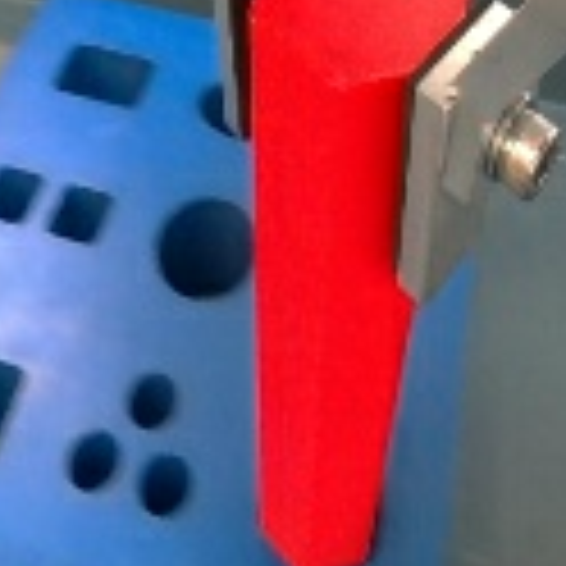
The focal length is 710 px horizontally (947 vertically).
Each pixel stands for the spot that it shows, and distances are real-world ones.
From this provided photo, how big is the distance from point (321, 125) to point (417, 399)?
0.161m

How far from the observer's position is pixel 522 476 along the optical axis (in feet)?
1.004

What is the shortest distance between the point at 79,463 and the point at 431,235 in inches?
6.91

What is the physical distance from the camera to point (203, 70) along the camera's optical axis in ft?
1.164

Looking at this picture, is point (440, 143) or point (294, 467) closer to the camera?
point (440, 143)

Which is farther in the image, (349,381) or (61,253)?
(61,253)

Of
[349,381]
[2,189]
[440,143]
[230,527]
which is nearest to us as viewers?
[440,143]

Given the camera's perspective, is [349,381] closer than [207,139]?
Yes

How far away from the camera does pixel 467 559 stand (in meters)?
0.287

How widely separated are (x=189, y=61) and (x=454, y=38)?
0.828 ft

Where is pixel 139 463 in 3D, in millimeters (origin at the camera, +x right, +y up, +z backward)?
(-50, -48, -251)

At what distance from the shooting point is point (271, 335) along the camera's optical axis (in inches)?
6.48

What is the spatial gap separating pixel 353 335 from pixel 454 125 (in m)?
0.049

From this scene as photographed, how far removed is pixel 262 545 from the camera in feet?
0.777

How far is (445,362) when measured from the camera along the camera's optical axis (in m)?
0.275

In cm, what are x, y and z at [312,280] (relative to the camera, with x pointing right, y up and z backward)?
(0.6, 0.0, -14.2)

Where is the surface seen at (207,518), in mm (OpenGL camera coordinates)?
(-25, -60, -242)

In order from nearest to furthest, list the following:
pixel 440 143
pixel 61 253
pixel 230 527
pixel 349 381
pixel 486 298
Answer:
pixel 440 143 → pixel 349 381 → pixel 230 527 → pixel 61 253 → pixel 486 298

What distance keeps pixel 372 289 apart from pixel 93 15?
27.6cm

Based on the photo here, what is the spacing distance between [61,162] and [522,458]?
228mm

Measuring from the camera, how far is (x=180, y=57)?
35.9 centimetres

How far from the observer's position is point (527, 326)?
1.135ft

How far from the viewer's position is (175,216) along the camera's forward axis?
0.312m
